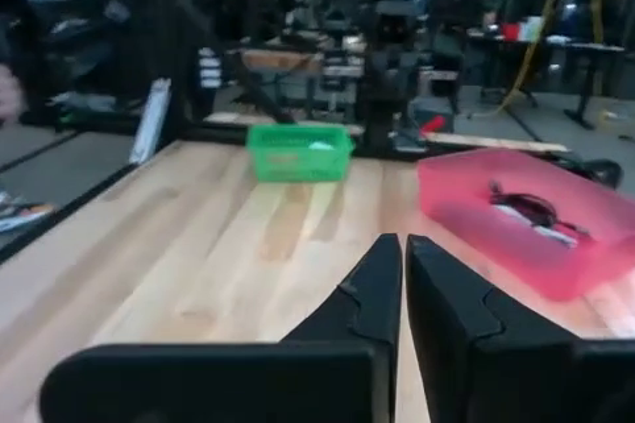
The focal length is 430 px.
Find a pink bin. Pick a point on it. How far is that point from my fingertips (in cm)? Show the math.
Where the fingertips would meet: at (411, 254), depth ≈ 10.9 cm
Pink bin: at (563, 270), depth ≈ 41.3 cm
Ahead = object depth - fingertip depth = 41.3 - 10.9 = 30.4 cm
Right of the fingertips ≈ 17.7 cm
Down from the fingertips ≈ 6.8 cm
Total distance = √(ahead² + right² + down²) = √(30.4² + 17.7² + 6.8²) = 35.8 cm
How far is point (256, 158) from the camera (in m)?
0.619
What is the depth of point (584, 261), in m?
0.399
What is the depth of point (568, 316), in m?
0.416
